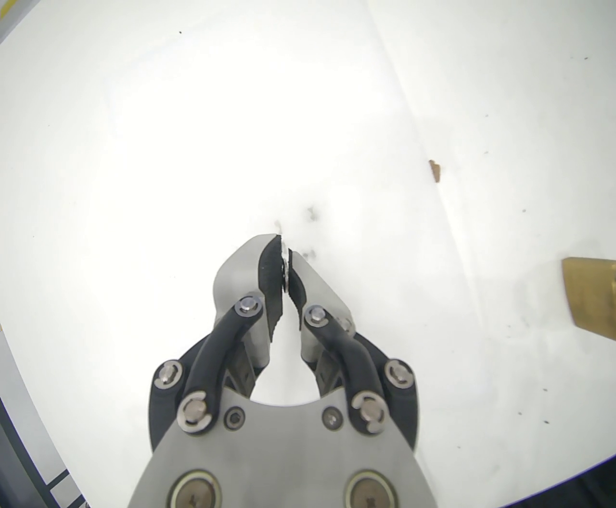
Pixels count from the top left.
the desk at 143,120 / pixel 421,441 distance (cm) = 31.1
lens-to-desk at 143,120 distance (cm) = 17.3
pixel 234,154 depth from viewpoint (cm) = 16.1
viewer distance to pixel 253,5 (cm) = 15.3
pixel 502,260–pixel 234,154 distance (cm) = 18.8
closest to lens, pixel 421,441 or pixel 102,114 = pixel 421,441
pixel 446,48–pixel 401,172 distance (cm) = 8.5
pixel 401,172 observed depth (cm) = 14.2
